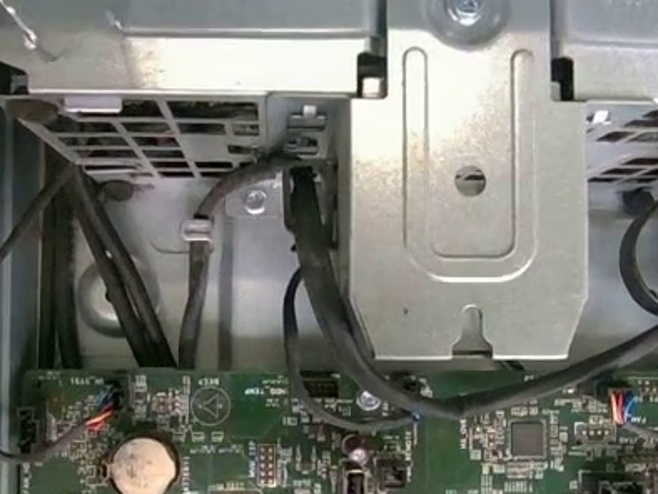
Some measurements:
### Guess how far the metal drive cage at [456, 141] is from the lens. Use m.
0.136 m

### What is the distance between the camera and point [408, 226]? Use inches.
5.2 in

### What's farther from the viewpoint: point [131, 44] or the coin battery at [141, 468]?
The coin battery at [141, 468]

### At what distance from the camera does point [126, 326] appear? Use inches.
8.4 in

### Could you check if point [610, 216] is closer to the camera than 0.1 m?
No

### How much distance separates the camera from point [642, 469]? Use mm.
217 mm

